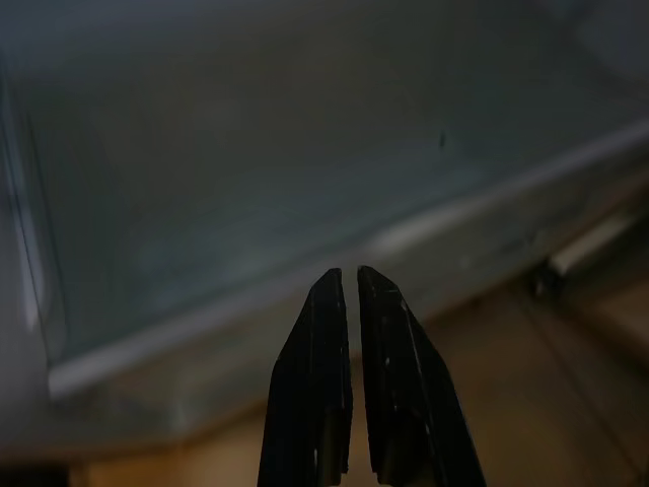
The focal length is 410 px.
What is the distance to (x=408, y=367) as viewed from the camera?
0.072 meters

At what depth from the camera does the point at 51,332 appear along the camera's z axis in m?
0.204

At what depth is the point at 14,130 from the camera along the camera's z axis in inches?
9.99

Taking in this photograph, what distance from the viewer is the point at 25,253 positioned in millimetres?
217

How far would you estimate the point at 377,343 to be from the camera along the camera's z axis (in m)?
0.077

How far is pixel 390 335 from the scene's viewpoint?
7.8cm

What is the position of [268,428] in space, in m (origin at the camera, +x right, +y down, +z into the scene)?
(-0.009, 0.029, 0.065)

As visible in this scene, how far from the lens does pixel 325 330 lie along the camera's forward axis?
0.264ft

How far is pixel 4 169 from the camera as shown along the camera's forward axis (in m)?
0.234

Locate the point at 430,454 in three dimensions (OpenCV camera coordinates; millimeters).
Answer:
(16, 31, 60)

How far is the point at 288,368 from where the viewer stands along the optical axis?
0.242ft

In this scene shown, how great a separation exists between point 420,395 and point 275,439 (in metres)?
0.025

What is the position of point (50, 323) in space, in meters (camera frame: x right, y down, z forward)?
(-0.142, 0.040, 0.207)
